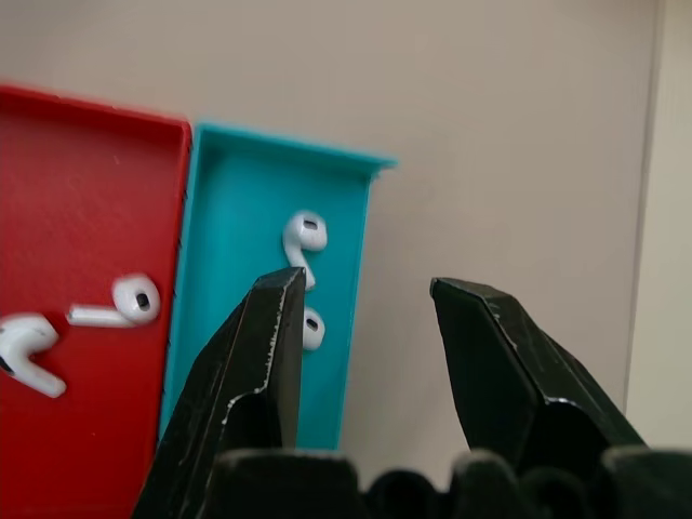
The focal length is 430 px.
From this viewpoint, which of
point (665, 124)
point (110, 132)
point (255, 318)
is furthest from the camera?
point (665, 124)

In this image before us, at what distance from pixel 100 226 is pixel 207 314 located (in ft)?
0.169

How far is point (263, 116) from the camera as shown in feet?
0.583

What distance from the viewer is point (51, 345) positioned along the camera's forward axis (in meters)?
0.150

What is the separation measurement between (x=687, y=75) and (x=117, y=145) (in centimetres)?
32.2

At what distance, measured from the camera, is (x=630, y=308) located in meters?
0.249

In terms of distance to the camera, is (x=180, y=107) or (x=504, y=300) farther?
(x=180, y=107)

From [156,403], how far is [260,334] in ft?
0.390

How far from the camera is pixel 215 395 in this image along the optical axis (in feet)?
0.199

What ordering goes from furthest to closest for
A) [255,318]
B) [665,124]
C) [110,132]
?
[665,124]
[110,132]
[255,318]

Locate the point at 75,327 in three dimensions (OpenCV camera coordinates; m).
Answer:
(-0.098, 0.026, 0.156)

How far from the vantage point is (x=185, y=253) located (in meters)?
0.155

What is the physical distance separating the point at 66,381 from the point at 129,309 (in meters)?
0.038

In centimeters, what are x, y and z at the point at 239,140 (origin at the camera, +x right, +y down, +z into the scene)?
(-3.6, -4.2, 15.1)

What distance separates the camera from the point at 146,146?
16.1 cm

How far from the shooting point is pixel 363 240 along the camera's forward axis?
19.1 centimetres

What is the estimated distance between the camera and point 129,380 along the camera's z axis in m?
0.162

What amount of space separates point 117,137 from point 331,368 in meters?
0.125

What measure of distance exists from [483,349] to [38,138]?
0.539 feet

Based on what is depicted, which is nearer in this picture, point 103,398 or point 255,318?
point 255,318

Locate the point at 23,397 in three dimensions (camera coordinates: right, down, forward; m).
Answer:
(-0.115, 0.051, 0.152)

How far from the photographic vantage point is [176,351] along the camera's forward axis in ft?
0.537

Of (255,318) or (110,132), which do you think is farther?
(110,132)
